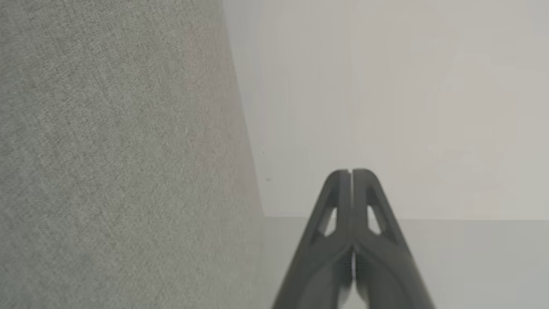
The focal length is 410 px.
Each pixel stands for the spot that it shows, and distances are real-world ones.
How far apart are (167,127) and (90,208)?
77 millimetres

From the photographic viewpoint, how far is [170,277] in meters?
0.29

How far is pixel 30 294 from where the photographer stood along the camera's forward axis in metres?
0.18

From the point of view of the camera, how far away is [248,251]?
1.511 feet

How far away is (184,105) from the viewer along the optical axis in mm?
296

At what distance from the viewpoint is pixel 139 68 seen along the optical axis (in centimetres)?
24.1

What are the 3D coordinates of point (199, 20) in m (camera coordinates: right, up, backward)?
(-0.057, 0.104, -0.320)

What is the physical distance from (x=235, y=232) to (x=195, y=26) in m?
0.20

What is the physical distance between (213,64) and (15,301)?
22.0 centimetres

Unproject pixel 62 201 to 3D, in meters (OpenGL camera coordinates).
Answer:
(-0.089, -0.019, -0.196)

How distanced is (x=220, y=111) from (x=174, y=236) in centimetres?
12.0

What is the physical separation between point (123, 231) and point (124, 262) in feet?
0.06

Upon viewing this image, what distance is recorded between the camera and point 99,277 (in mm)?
222

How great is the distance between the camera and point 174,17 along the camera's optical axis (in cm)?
27.9

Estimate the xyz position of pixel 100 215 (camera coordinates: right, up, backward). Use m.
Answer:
(-0.082, -0.028, -0.218)

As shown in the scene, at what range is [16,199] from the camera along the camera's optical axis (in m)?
0.17

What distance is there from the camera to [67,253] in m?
0.20
